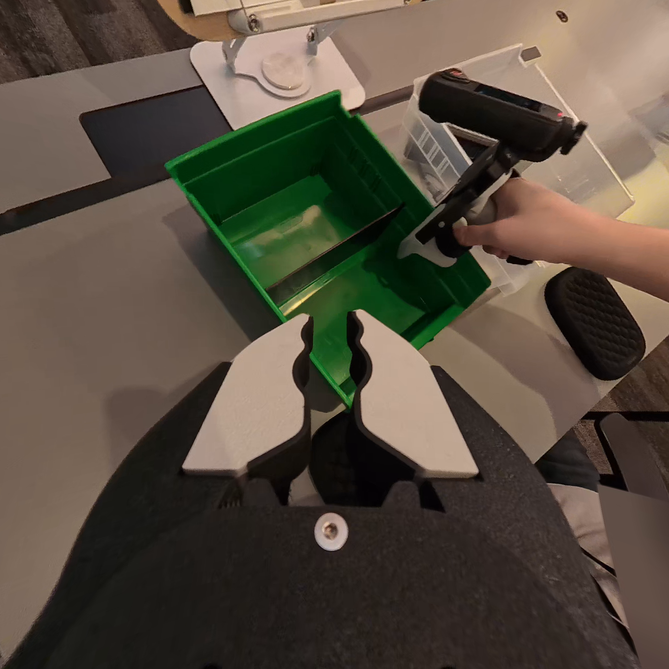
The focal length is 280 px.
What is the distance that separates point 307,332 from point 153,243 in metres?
0.323

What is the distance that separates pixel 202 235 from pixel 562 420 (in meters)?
0.567

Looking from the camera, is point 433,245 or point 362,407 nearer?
point 362,407

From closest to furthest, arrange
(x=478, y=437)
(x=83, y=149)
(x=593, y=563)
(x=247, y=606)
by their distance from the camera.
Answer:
(x=247, y=606), (x=478, y=437), (x=83, y=149), (x=593, y=563)

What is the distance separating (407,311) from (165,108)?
425 millimetres

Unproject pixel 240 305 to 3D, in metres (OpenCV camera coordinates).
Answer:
(-0.116, -0.036, 0.348)

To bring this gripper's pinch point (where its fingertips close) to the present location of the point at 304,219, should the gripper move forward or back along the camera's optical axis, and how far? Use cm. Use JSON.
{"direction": "forward", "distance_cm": 24.2}

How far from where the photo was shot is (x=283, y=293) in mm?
333

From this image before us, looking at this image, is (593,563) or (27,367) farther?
(593,563)

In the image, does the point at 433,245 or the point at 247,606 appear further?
the point at 433,245

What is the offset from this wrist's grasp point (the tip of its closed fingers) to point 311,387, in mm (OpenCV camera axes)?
(-28, 74, 204)

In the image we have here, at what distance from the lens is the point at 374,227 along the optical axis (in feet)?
1.132

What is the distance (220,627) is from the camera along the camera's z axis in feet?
0.128

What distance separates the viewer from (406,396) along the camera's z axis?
0.082 metres

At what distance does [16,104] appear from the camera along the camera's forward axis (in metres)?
0.336

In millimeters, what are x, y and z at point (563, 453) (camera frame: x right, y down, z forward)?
(451, 235, 553)

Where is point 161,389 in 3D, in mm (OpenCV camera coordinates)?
(-192, 61, 311)

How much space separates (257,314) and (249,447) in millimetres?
297

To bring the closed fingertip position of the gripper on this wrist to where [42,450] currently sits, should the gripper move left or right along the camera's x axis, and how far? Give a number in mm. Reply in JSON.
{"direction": "left", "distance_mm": 288}

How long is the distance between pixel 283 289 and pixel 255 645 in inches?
11.84

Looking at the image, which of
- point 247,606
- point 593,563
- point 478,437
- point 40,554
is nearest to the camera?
point 247,606

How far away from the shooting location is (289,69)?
41.8 cm

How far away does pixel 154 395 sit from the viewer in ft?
1.011

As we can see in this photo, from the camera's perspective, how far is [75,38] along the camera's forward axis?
1.126m

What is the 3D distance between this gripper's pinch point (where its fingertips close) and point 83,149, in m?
0.424

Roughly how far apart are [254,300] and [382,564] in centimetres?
33.5

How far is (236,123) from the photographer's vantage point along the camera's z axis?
39.1 cm
